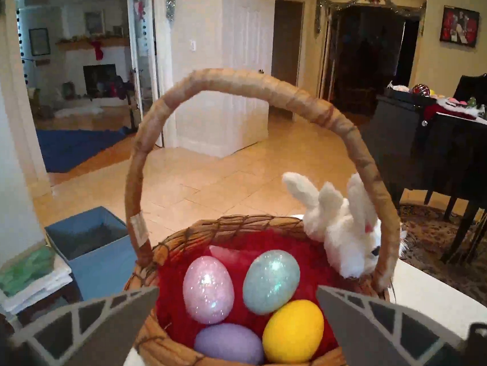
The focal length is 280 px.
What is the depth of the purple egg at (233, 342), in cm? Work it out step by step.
Physical size ≈ 5.0 cm
Opposite edges: (196, 336), (262, 347)
Size in the image = √((262 - 196)² + (347 - 336)²) = 67 px
Distance = focal length · physical size / size in the image = 280 · 5.0 / 67 = 20.9 cm
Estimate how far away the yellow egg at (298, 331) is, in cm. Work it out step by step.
Physical size ≈ 4.3 cm
Opposite edges: (263, 331), (323, 331)
Size in the image = 323 - 263 = 60 px
Distance = focal length · physical size / size in the image = 280 · 4.3 / 60 = 20.1 cm
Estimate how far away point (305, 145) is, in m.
3.78
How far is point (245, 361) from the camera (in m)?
0.19
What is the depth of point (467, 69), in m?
2.07
